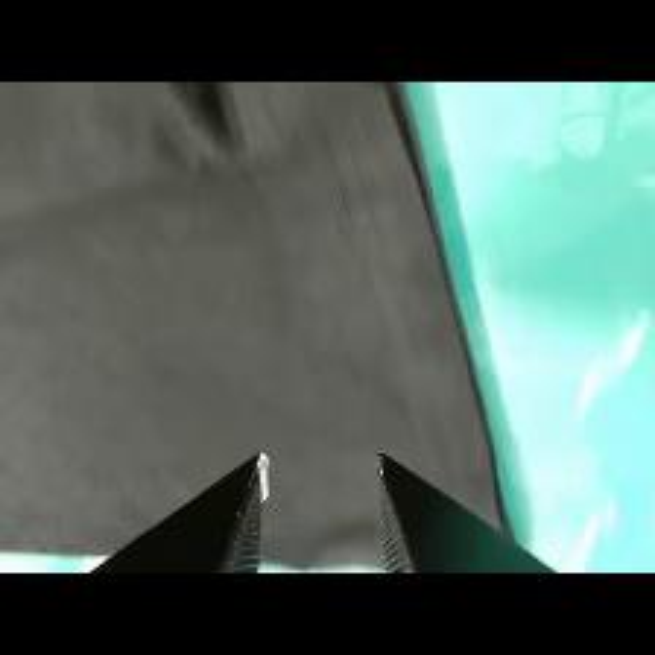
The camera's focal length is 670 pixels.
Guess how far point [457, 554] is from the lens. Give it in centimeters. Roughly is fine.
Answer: 11 cm
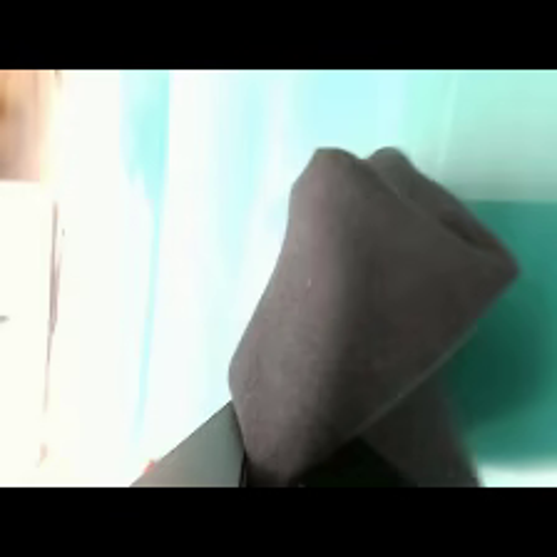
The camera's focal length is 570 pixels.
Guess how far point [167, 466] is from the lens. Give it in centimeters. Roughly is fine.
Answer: 11 cm
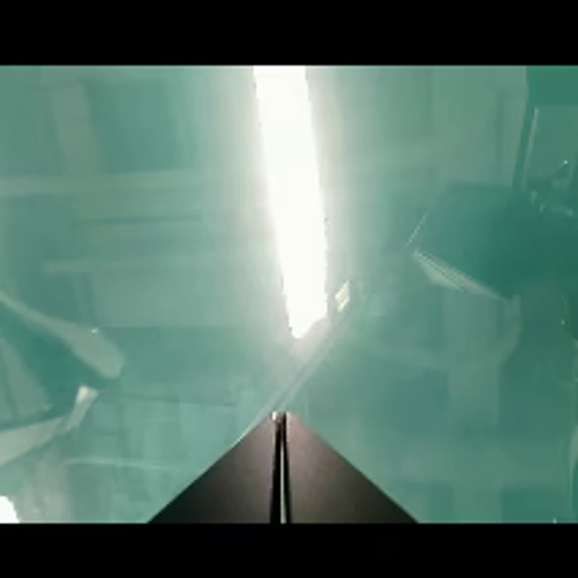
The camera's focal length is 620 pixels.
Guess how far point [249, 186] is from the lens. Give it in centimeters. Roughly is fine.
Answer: 25 cm
